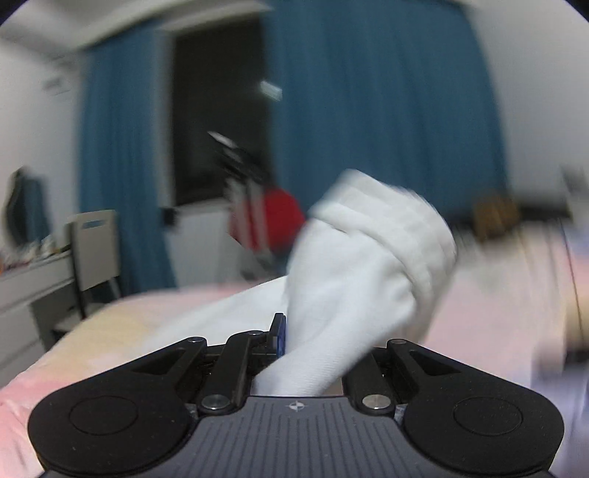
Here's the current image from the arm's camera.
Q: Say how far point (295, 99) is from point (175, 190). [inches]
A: 41 inches
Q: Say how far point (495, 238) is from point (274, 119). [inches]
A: 54 inches
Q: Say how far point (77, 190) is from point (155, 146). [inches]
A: 32 inches
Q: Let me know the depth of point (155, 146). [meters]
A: 1.63 meters
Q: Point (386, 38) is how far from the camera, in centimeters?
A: 137 centimeters
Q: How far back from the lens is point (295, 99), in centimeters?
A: 151 centimeters
